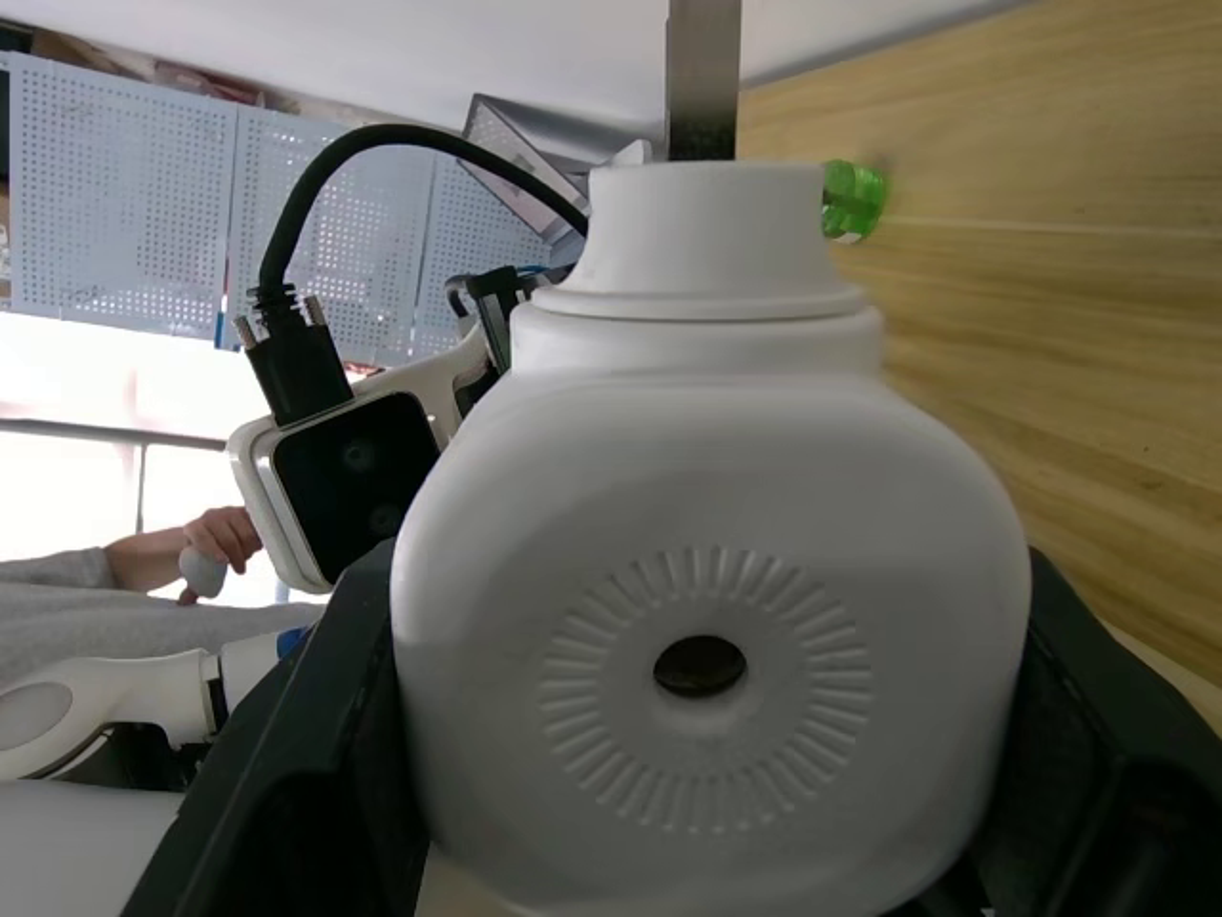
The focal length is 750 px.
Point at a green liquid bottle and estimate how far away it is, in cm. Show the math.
Pixel: (854, 190)
Endpoints: (853, 241), (855, 165)
Size in the image = sqrt((855 - 853)**2 + (241 - 165)**2) = 76 px
True size ~ 4.4 cm
Distance from the camera = focal length * true size / size in the image = 750 * 4.4 / 76 = 43.4 cm
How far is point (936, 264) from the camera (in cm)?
38.9
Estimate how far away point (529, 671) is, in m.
0.065
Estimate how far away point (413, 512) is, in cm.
6.6
